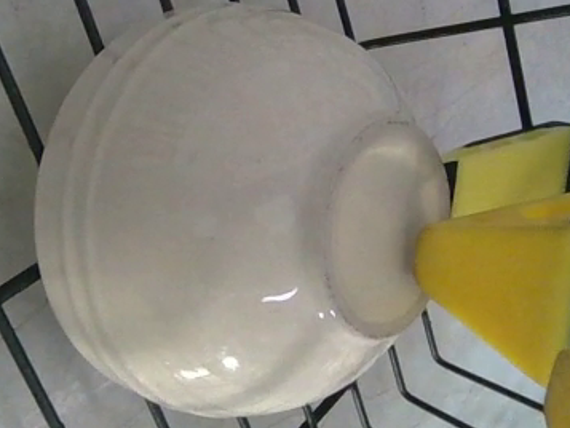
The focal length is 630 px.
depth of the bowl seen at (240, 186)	0.121m
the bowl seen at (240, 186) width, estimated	0.088m
